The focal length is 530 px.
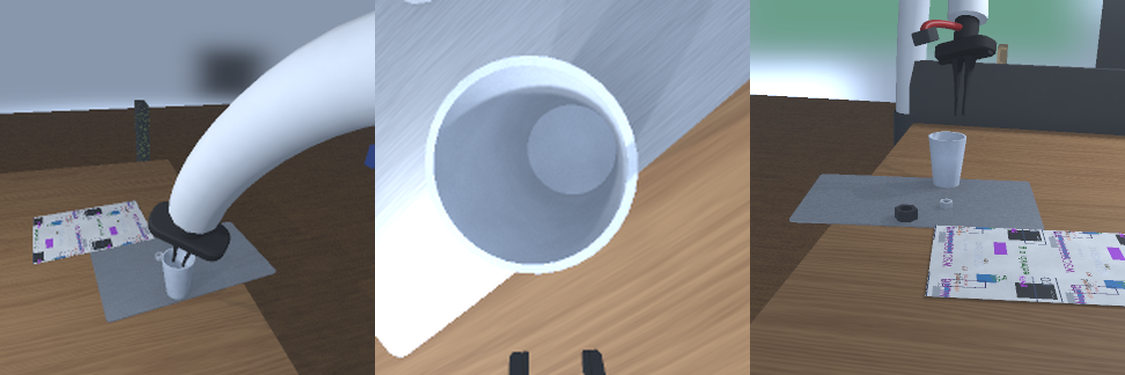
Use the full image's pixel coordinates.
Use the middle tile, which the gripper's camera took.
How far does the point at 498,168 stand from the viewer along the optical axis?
0.714 ft

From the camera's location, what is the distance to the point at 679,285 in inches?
9.94

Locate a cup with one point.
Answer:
(532, 164)

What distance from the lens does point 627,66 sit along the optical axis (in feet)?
0.79

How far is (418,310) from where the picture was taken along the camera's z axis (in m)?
0.28

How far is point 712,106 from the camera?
0.24 metres

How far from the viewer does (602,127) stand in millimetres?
243
